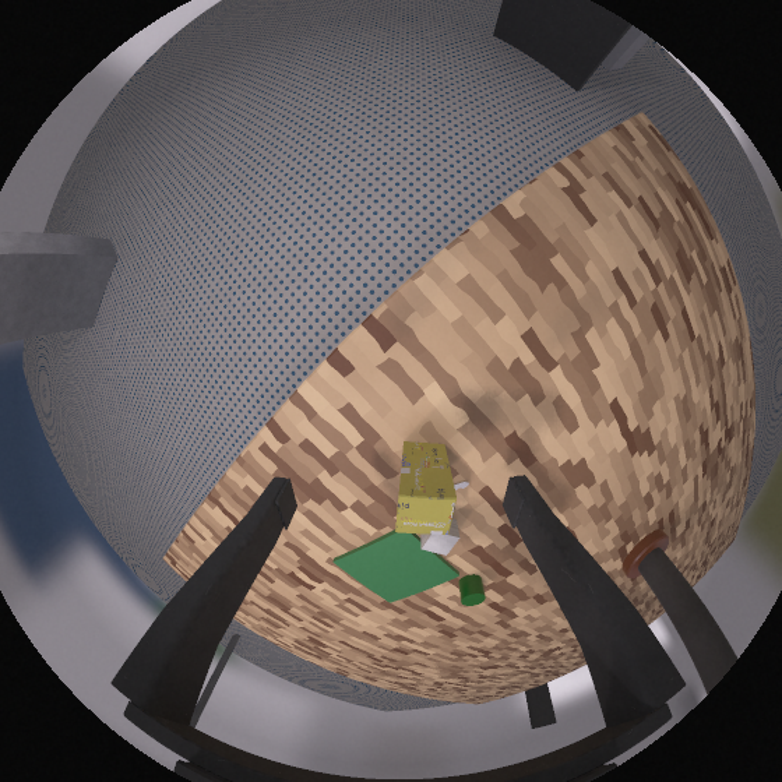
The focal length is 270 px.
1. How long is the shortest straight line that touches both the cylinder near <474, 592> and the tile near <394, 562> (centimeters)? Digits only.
1.2
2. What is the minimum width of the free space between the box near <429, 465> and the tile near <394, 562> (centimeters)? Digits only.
5.9
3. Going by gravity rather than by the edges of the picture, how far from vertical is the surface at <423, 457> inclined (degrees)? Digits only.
0
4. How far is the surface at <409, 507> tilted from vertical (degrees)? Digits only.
90
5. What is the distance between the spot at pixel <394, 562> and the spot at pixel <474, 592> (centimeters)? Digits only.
9.6
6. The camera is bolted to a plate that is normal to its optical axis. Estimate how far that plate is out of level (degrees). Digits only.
15
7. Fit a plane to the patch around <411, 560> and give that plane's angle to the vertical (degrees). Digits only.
90
